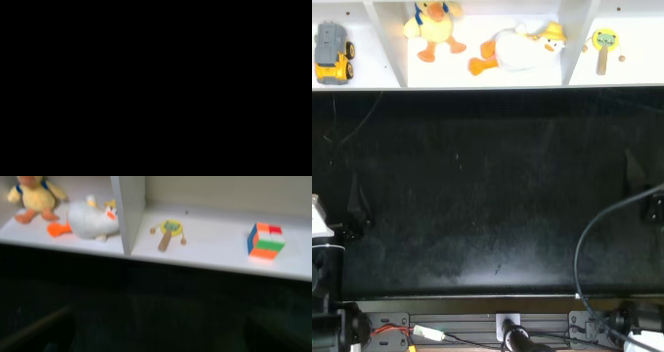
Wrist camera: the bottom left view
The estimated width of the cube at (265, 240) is 2.9 in.
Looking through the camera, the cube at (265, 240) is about 13.9 in away.
